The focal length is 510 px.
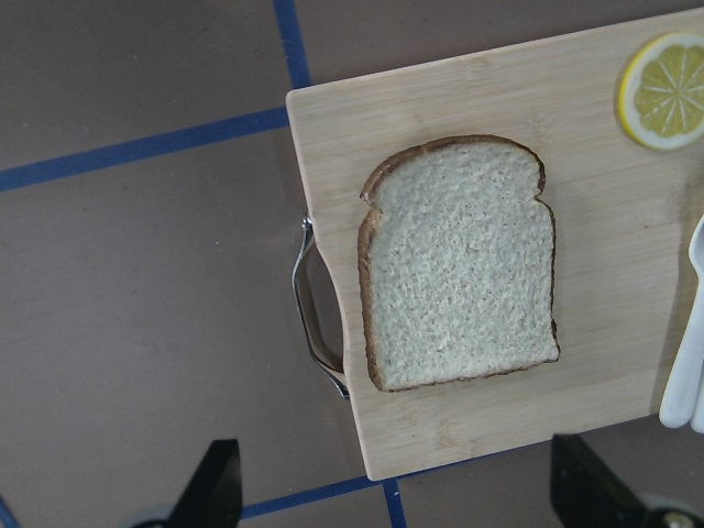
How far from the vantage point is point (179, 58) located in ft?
0.814

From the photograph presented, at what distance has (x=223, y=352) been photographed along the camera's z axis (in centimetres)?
29.8

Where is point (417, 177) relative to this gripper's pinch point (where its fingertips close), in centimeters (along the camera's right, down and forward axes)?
(1.9, -10.0, 9.3)

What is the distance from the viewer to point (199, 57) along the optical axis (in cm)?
24.9

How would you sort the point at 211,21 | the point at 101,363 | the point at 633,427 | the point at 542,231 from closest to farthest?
the point at 211,21 < the point at 542,231 < the point at 101,363 < the point at 633,427

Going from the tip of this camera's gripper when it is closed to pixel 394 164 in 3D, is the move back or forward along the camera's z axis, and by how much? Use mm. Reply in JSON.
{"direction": "forward", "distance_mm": 89}

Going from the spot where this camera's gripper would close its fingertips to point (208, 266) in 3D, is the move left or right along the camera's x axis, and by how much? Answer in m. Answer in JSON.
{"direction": "left", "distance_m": 0.092}

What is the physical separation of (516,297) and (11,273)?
0.892 feet

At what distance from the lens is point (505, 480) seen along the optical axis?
1.133ft

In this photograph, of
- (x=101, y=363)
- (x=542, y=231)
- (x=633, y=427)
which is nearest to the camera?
(x=542, y=231)

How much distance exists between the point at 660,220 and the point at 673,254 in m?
0.024

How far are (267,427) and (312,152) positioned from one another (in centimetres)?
17.1

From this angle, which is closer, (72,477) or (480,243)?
(480,243)

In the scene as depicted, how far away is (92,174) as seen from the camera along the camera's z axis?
261 mm

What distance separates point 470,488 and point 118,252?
26.8cm

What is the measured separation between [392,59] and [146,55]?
0.120 meters

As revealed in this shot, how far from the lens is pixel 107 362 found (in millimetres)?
293

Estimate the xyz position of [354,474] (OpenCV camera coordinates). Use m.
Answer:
(0.000, 0.138, 0.334)

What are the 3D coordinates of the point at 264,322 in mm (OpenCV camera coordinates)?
(-52, 34, 295)

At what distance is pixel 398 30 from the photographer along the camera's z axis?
254 mm

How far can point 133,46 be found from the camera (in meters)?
0.245

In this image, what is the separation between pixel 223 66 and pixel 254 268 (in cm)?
10.6

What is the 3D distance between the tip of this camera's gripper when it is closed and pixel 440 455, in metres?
0.179

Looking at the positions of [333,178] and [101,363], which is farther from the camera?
[101,363]

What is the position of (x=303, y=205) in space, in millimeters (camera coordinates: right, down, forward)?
(-28, -32, 277)

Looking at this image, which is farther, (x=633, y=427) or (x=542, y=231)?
(x=633, y=427)

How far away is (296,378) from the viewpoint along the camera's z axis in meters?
0.308
